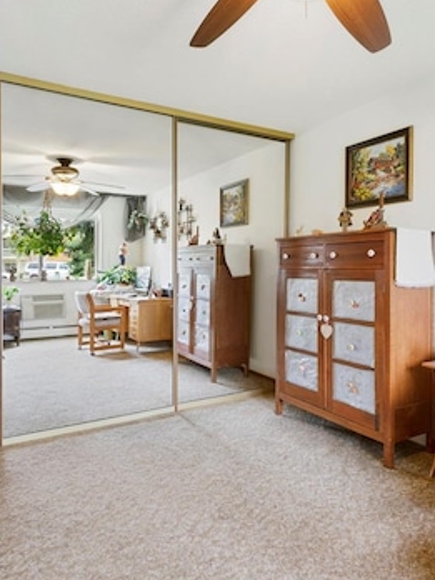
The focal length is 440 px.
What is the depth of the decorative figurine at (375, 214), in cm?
311.5
